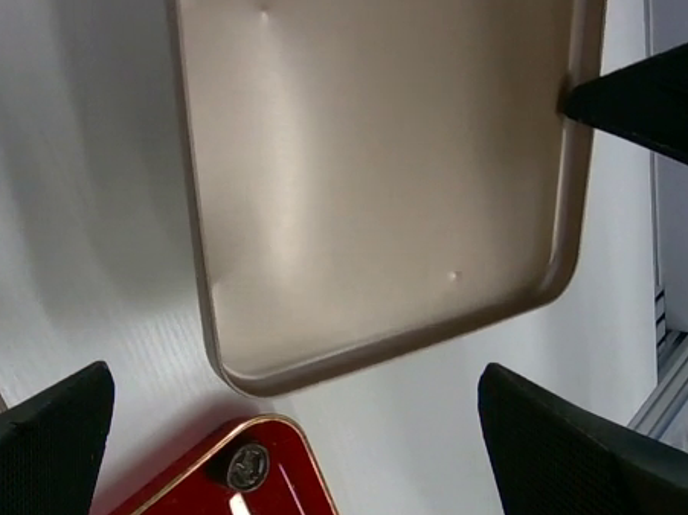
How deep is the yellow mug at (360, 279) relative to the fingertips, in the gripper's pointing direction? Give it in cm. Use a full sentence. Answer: I'd need a view that shows the yellow mug, and this one doesn't.
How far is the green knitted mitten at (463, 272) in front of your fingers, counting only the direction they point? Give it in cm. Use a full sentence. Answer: I can't answer that: there isn't a green knitted mitten in the photo.
